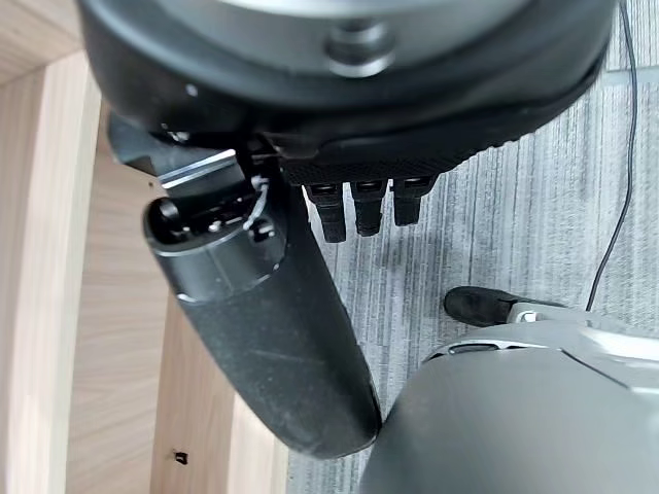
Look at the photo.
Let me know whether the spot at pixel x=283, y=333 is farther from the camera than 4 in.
no
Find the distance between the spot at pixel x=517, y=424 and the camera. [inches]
2.6
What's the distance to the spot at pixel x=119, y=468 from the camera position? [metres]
0.635
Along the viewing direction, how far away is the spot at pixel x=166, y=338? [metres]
0.706
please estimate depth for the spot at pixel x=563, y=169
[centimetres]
50.1
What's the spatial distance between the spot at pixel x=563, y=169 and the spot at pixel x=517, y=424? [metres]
0.578
